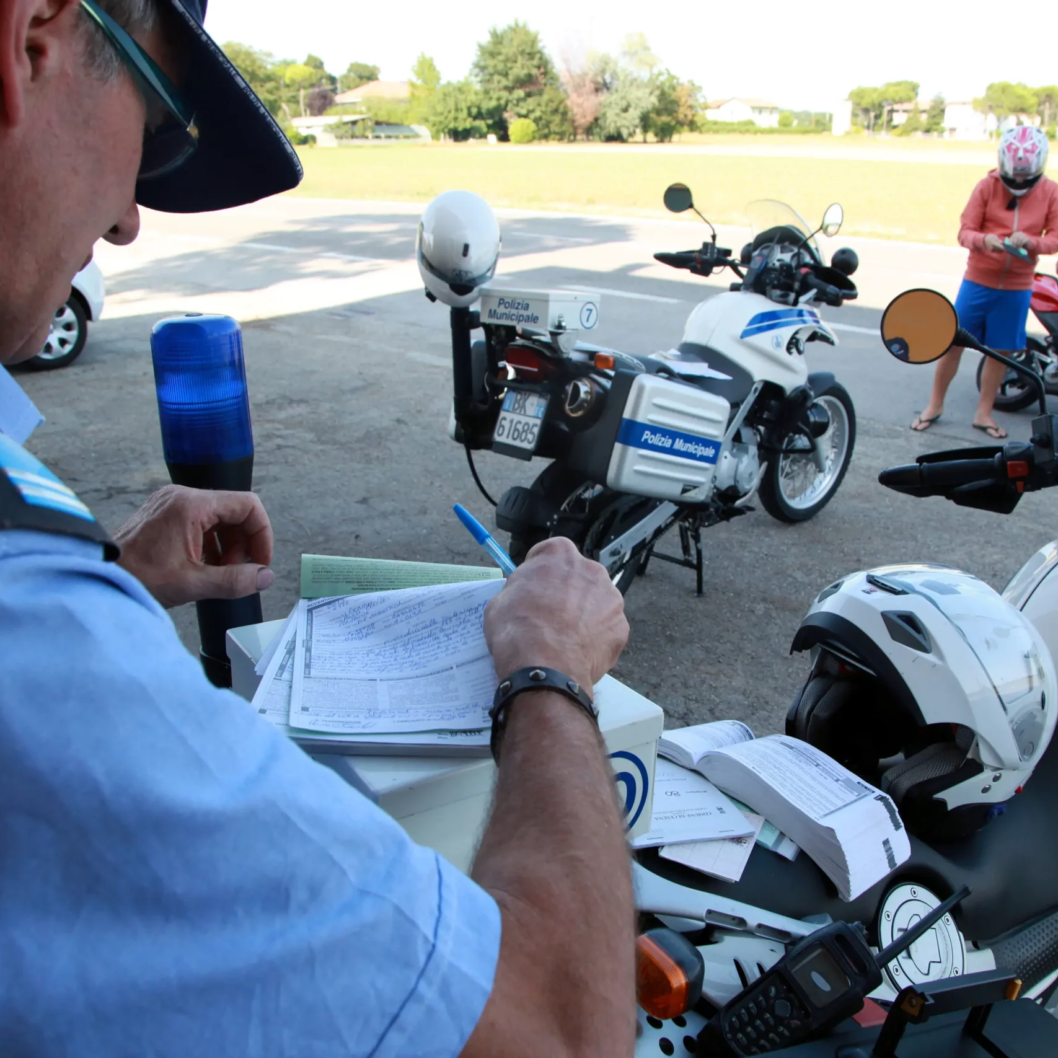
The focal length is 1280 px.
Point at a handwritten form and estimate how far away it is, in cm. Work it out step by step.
Pixel: (386, 664)
Opposite edges: (259, 688), (484, 644)
Apparent span = √((484 − 259)² + (688 − 644)²) = 229 px
Actual span ≈ 16.3 cm
Depth = focal length × actual span / apparent span = 1280 × 16.3 / 229 = 91.1 cm
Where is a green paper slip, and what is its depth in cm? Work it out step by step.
Pixel: (379, 574)
Opposite edges: (300, 576), (500, 573)
Apparent span = √((500 − 300)² + (576 − 573)²) = 200 px
Actual span ≈ 16.3 cm
Depth = focal length × actual span / apparent span = 1280 × 16.3 / 200 = 104.3 cm
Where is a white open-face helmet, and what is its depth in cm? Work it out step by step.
Pixel: (928, 692)
Opposite edges: (833, 584), (1014, 793)
Apparent span = √((1014 − 833)² + (793 − 584)²) = 276 px
Actual span ≈ 26.6 cm
Depth = focal length × actual span / apparent span = 1280 × 26.6 / 276 = 123.4 cm
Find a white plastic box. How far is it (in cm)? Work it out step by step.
Pixel: (468, 779)
Opposite edges: (233, 687), (652, 782)
Apparent span = √((652 − 233)² + (782 − 687)²) = 430 px
Actual span ≈ 29.5 cm
Depth = focal length × actual span / apparent span = 1280 × 29.5 / 430 = 87.8 cm
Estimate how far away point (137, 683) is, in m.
0.548
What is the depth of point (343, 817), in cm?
58.6
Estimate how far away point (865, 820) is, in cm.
112.4
